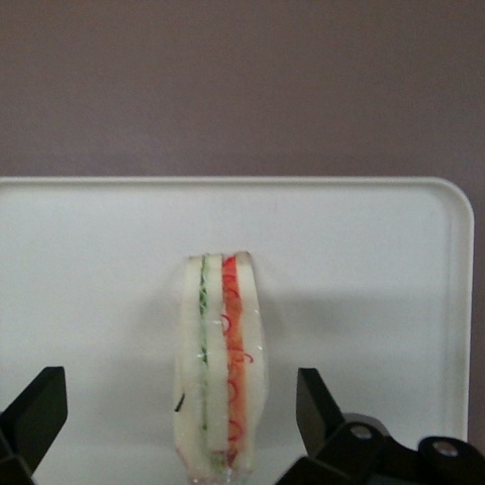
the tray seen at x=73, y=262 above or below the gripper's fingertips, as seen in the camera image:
above
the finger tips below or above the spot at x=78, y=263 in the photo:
below
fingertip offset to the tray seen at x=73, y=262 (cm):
left: 9, up: 2, forward: 14
